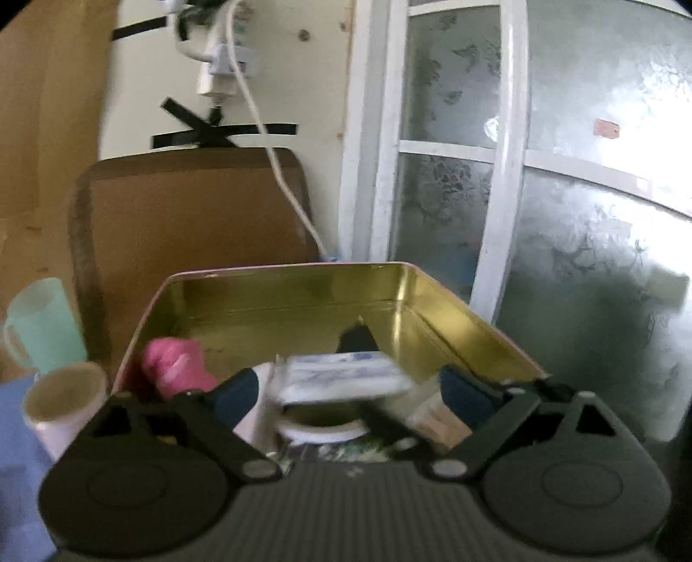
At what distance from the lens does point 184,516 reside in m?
0.041

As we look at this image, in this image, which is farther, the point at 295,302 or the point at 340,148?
the point at 340,148

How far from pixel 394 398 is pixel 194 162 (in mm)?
368

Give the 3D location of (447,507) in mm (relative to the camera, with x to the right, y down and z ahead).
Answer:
(16, 37, 46)

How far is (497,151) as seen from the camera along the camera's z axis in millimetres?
352

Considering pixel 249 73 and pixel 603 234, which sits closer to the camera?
pixel 603 234

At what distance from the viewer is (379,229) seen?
590 millimetres

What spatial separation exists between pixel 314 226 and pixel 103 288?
1.213 ft

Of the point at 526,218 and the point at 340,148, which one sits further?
the point at 340,148

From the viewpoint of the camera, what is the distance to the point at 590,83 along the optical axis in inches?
9.52

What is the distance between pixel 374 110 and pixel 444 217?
0.760ft

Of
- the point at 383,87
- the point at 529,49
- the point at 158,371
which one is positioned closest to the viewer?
the point at 158,371

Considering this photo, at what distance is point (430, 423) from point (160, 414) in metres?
0.183

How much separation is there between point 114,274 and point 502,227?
0.497 m

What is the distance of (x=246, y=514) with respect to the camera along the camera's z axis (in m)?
0.045

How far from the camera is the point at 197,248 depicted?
0.388 metres

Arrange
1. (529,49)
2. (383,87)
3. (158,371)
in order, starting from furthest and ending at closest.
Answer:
(383,87) > (529,49) > (158,371)

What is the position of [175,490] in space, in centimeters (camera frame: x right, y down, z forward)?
(-3.5, 3.8, 4.7)

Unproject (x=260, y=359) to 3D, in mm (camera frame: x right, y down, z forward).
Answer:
(-97, 66, 318)

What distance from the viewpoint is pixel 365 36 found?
1.427ft

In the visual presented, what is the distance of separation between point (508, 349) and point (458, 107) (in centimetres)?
37.5

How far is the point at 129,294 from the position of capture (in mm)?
337

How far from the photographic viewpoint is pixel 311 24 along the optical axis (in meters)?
0.399
